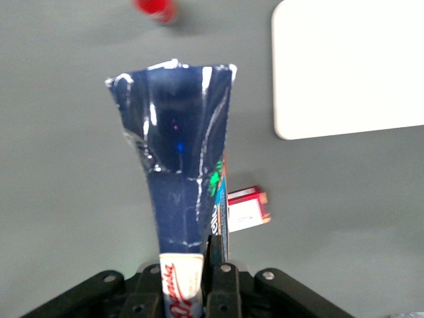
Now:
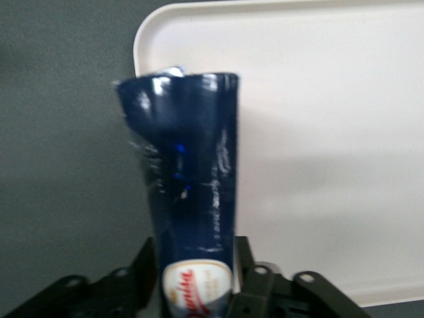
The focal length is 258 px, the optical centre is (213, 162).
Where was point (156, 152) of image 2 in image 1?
moved
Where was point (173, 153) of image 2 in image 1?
moved
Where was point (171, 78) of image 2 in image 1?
moved
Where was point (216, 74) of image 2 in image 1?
moved
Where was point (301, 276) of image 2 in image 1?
on the gripper
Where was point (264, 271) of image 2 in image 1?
on the gripper
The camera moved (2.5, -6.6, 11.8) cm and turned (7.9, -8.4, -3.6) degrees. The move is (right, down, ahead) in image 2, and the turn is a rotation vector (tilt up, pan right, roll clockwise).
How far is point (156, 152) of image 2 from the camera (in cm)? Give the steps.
Match in image 1: it moved, so can't triangulate
Depth ≈ 9.9 cm
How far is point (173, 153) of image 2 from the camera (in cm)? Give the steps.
Match in image 1: it moved, so can't triangulate
Depth ≈ 9.8 cm
